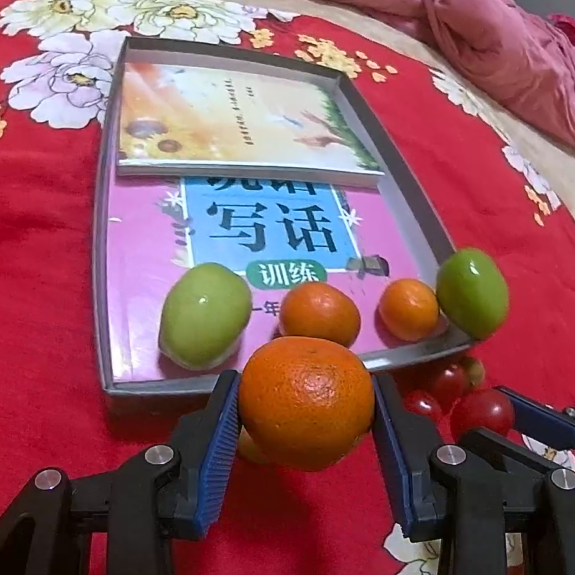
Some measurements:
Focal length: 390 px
In this photo, the way the smaller orange @ (409, 307) must go, left or right, to reach the green fruit @ (208, 309) is left.
from the camera's view, the green fruit @ (208, 309) is, relative to the tomato @ (481, 408), on the left.
Sliding the smaller orange @ (409, 307) over to the tomato @ (481, 408) would move it in the image in this vertical direction: down.
the on-screen vertical direction for getting the green fruit @ (208, 309) to the tomato @ (481, 408) is down
